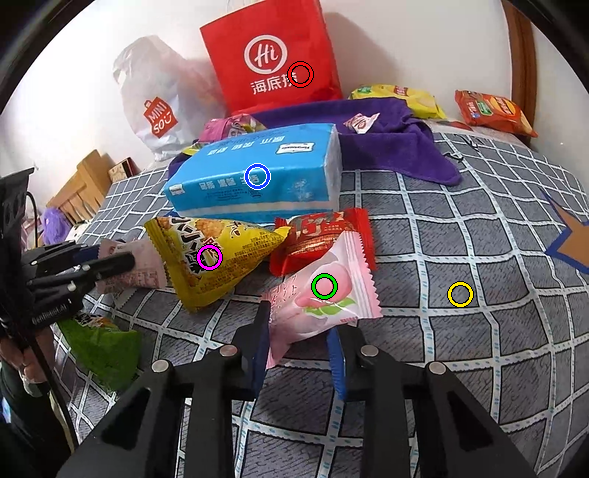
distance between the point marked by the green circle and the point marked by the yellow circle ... 3.5 inches
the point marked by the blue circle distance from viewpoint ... 6.1 inches
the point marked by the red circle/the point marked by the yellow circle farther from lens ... the point marked by the red circle
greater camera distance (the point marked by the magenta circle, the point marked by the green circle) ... the point marked by the magenta circle
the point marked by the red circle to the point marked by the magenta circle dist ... 14.8 inches
